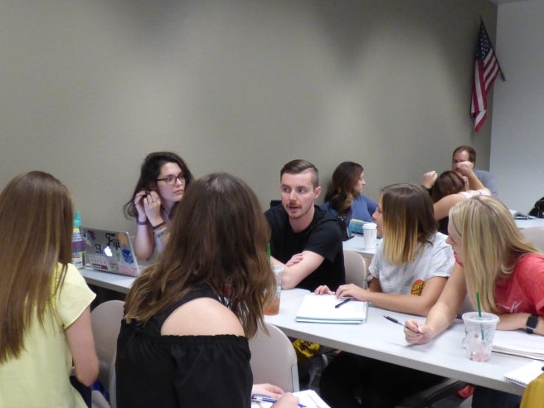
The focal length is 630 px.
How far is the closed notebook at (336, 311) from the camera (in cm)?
236.7
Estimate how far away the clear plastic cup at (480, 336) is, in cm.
184.8
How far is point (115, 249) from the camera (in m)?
3.10
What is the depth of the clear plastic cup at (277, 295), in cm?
235.7
